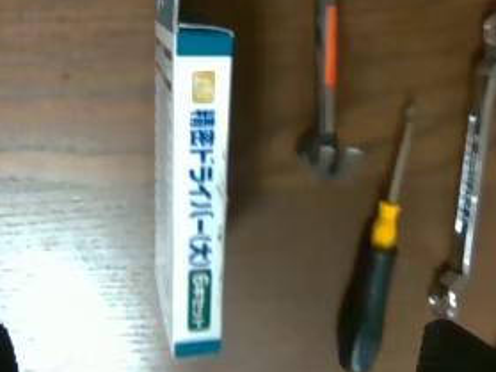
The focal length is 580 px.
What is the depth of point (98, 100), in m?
0.284
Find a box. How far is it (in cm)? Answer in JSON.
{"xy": [194, 45], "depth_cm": 20.3}
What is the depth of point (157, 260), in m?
0.287
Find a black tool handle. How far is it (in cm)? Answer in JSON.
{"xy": [367, 294], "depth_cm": 30.5}
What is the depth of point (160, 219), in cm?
26.6
